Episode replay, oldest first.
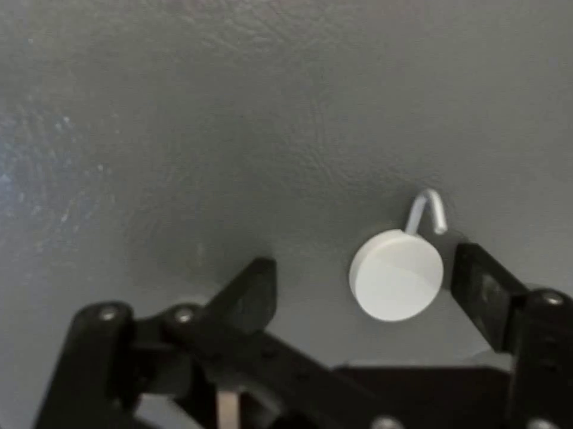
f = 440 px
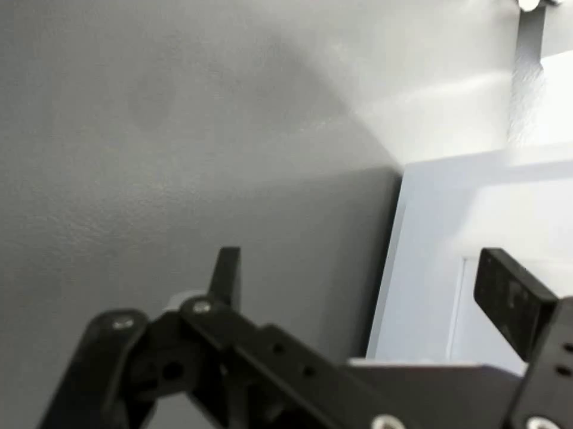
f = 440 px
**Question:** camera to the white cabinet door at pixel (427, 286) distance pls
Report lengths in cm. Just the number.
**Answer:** 34.0

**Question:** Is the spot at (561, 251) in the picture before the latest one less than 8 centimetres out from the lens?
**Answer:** no

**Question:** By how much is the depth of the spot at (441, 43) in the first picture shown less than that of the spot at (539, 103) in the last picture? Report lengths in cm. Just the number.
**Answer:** 48.7

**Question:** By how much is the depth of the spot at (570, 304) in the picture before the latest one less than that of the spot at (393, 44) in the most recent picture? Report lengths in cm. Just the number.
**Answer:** 30.9

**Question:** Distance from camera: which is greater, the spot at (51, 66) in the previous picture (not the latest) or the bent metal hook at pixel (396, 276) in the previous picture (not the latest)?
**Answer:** bent metal hook at pixel (396, 276) in the previous picture (not the latest)

